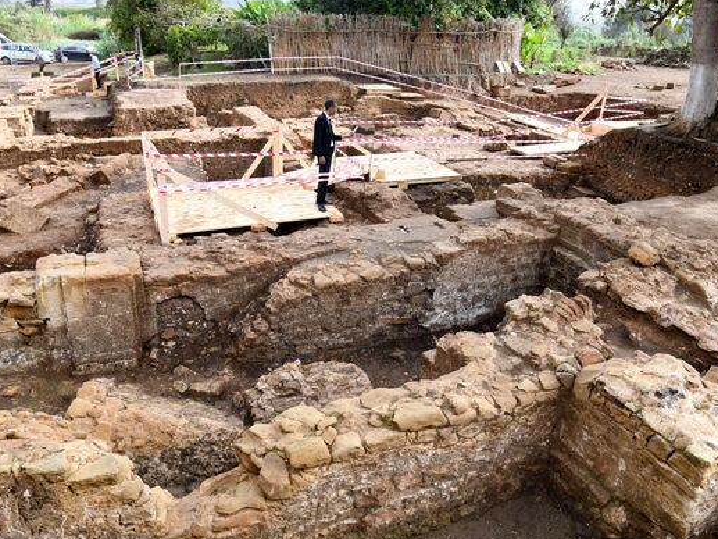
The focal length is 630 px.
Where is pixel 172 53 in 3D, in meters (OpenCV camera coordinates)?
(-6.15, -7.14, 20.85)

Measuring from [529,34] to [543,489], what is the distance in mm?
19870

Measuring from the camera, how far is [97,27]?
50468 millimetres

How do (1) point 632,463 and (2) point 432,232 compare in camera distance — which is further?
(2) point 432,232

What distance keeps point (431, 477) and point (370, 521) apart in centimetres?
49

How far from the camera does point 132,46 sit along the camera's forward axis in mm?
25334

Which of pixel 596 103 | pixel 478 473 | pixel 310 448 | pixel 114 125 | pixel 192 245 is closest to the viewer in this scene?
pixel 310 448

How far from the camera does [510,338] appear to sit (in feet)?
16.4

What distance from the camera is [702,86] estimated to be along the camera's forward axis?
10.1m

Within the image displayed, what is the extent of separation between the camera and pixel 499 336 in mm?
5094

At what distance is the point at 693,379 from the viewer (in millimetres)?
4109

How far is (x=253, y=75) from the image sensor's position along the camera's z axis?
18.2m

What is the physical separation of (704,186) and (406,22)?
440 inches

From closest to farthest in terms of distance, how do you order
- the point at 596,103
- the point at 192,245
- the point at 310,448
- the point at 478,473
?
the point at 310,448 → the point at 478,473 → the point at 192,245 → the point at 596,103

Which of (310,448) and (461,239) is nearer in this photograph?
(310,448)

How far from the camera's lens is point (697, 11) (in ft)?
32.4

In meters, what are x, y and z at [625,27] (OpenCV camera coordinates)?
(23.12, -21.01, 54.37)

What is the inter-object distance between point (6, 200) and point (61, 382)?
3601mm

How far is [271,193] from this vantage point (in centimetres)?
880

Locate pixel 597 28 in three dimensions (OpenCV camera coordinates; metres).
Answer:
(27.20, -27.43, 71.42)

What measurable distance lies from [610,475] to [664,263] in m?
2.70

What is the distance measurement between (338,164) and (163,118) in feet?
15.6

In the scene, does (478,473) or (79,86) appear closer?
(478,473)
